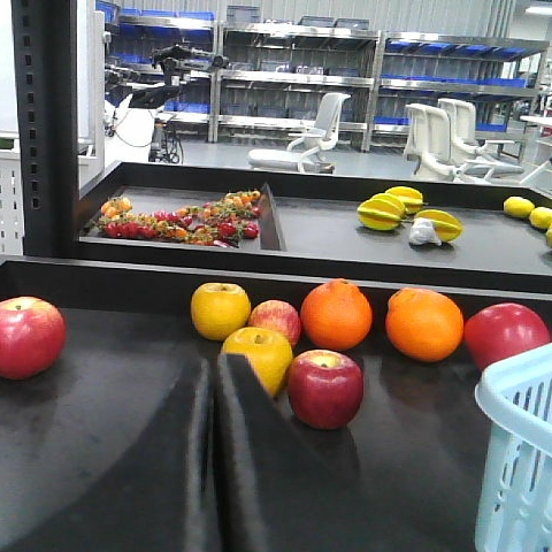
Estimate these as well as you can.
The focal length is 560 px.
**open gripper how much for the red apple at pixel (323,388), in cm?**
Around 7.6 cm across.

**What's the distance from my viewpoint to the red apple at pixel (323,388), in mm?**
572 mm.

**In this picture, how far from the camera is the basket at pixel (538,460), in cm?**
38.5 cm or so.

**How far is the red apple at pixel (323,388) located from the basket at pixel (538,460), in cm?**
It's about 21.6 cm.

